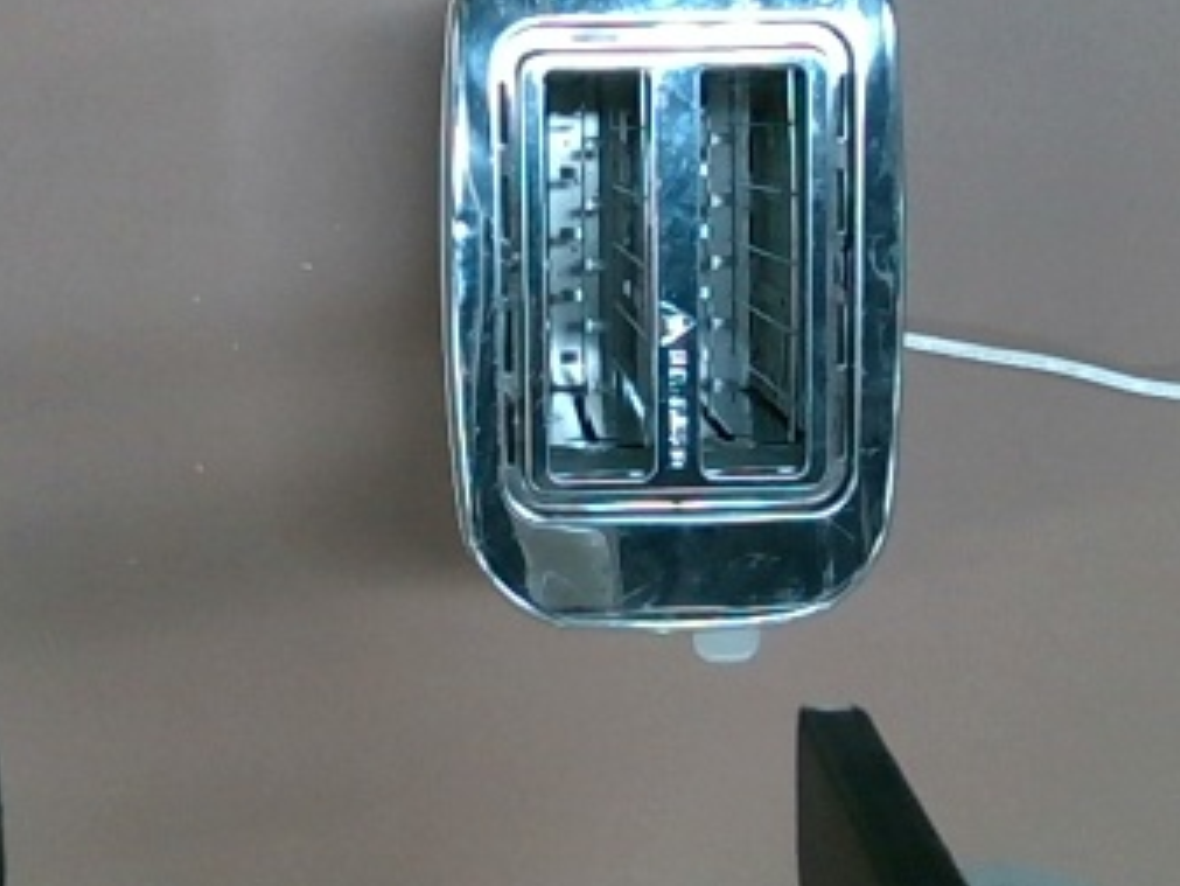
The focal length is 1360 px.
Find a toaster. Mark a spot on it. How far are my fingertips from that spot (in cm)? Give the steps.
Where the fingertips would meet: at (398, 737), depth ≈ 16.4 cm
Toaster: at (670, 96), depth ≈ 44.6 cm
Ahead = object depth - fingertip depth = 44.6 - 16.4 = 28.2 cm
Right of the fingertips ≈ 7.1 cm
Down from the fingertips ≈ -10.8 cm
Straight-line distance = sqrt(ahead^2 + right^2 + down^2) = sqrt(28.2^2 + 7.1^2 + (-10.8)^2) = 31.0 cm
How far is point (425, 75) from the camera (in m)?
0.627
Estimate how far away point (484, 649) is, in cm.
65.0
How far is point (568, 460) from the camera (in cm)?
47.2
